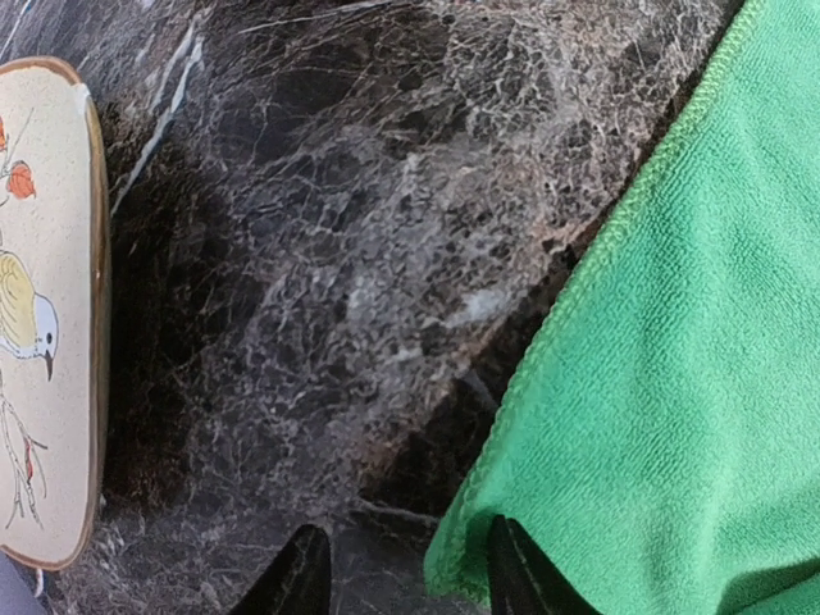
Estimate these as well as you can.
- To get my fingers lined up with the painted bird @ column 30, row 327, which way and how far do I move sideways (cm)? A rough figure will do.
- 13 centimeters to the left, roughly.
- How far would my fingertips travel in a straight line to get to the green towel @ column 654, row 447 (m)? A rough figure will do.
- About 0.06 meters.
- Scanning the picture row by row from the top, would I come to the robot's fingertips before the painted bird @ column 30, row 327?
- No.
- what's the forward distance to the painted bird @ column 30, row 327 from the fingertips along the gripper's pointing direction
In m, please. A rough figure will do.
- 0.04 meters from the fingertips.
